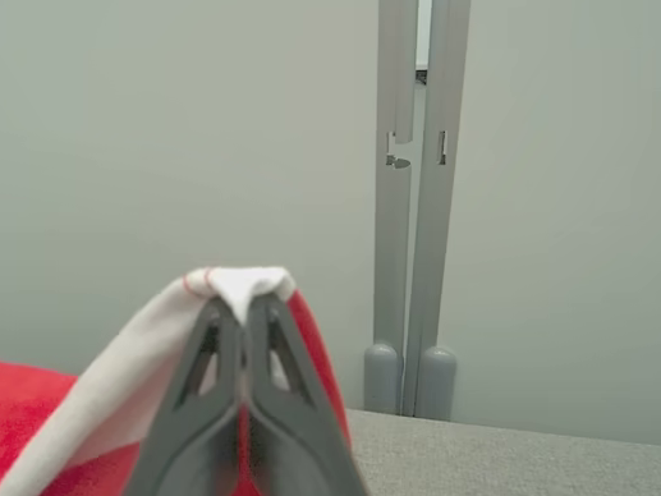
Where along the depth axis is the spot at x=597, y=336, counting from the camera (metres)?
Approx. 0.729 m.
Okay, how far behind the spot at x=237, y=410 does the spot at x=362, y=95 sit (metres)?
Approx. 0.562 m.
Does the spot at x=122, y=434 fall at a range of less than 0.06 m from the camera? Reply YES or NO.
NO.
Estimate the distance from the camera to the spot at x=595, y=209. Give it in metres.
Approx. 0.664 m.
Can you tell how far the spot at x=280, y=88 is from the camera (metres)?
Approx. 0.647 m.
